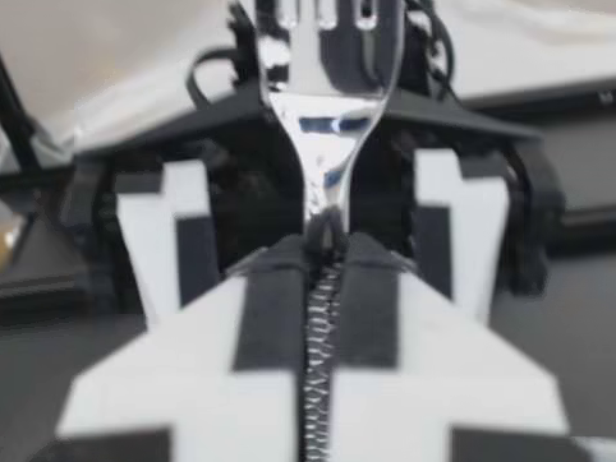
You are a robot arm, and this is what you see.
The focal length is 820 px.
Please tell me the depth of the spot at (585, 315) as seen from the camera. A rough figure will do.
about 54 centimetres
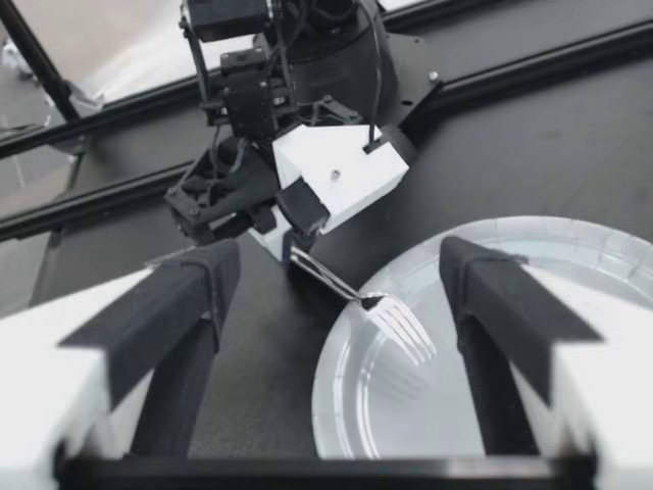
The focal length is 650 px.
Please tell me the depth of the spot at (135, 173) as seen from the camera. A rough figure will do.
about 71 centimetres
